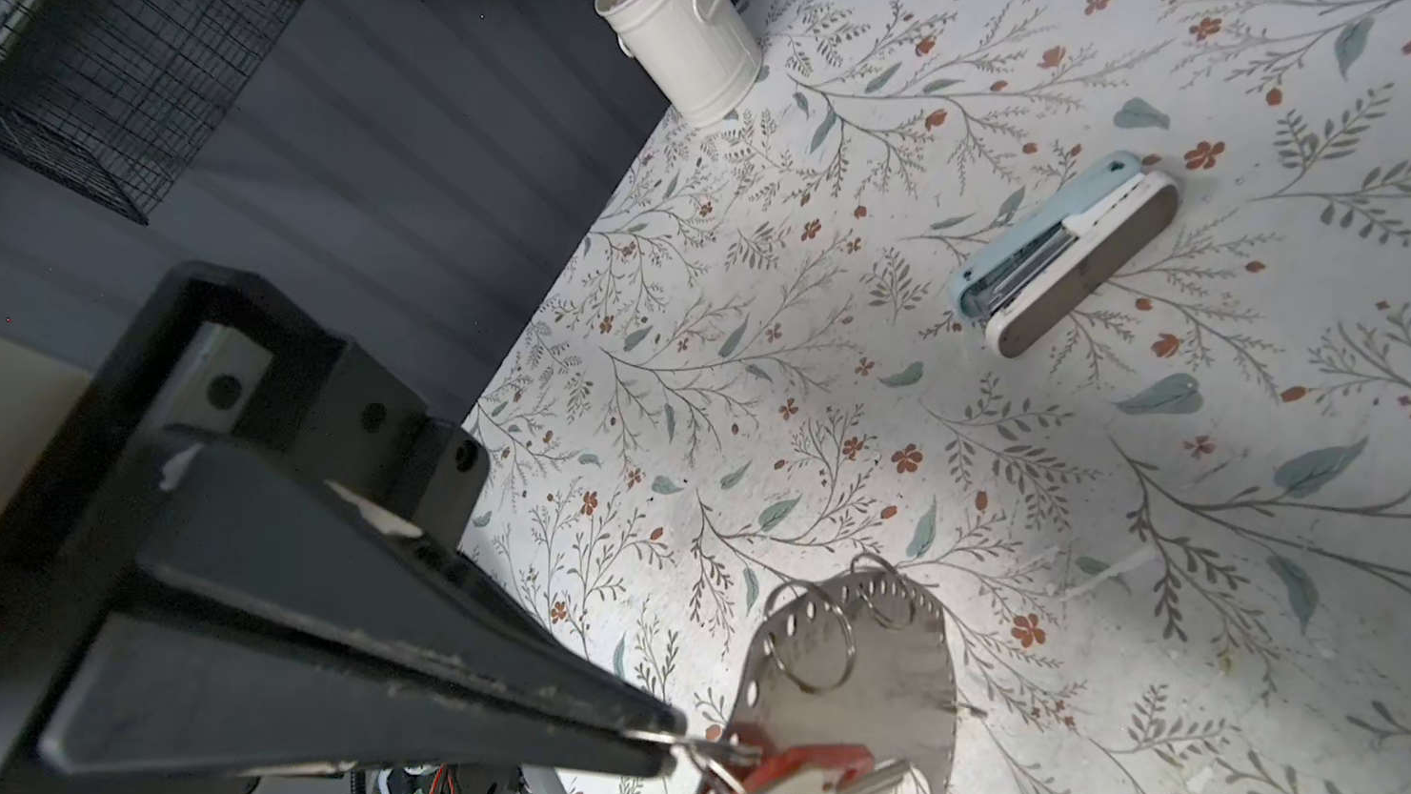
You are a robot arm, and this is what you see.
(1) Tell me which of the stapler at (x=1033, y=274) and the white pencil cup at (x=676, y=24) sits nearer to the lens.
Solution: The stapler
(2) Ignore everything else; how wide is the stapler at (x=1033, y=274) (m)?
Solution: 0.047m
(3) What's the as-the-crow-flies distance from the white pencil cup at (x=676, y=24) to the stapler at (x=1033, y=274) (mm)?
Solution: 384mm
